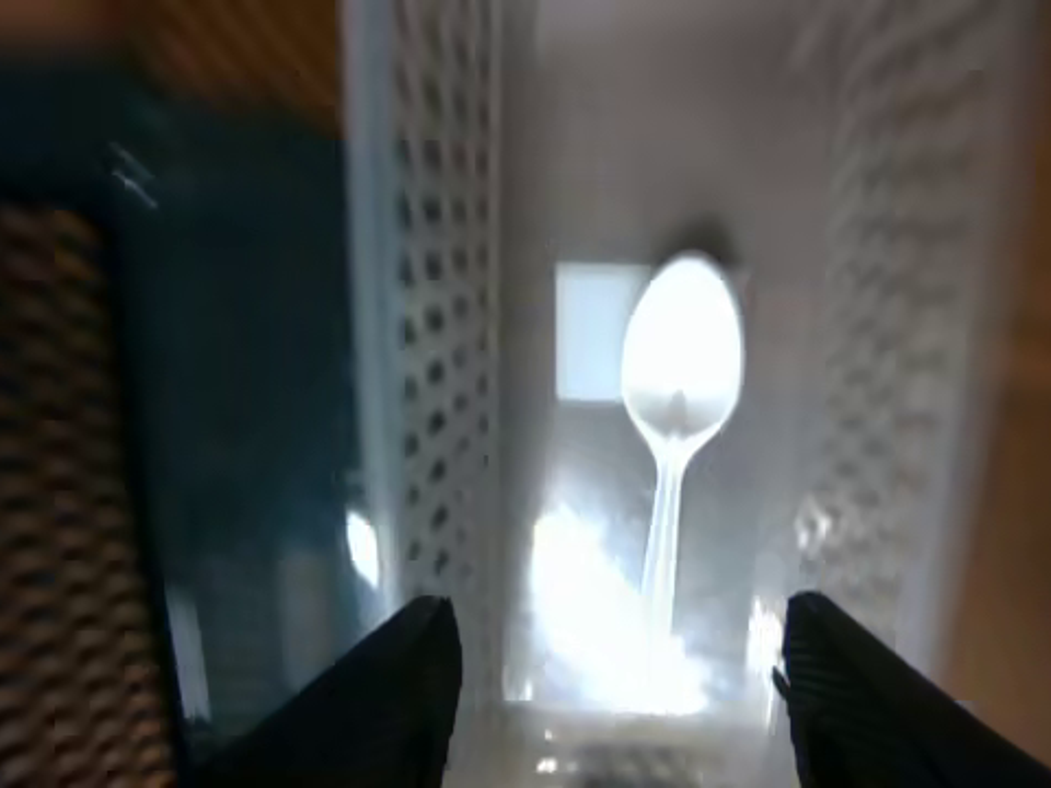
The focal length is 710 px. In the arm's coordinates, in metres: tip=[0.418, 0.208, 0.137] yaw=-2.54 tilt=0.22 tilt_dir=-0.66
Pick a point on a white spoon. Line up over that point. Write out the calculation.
White spoon: pixel (682, 364)
Where the gripper would land: (641, 397)
Offset right in the picture: about 0.014 m
Offset up in the picture: about 0.011 m
Picture right, in the arm's axes = (cos(yaw), sin(yaw)) = (cos(-2.54), sin(-2.54)) = (-0.824, -0.566)
Picture up, in the arm's axes = (-sin(yaw), cos(yaw)) = (0.566, -0.824)
Move = offset right * picture right + offset up * picture up = 0.014 * (-0.824, -0.566) + 0.011 * (0.566, -0.824) = (-0.005, -0.017) m
Target = tip + move = (0.418, 0.208) + (-0.005, -0.017) = (0.413, 0.191) m
Distance to move = sqrt((-0.005)^2 + (-0.017)^2) = 0.018 m
Lined up to begin with (within 0.02 m)? 0.018 < 0.02, so yes
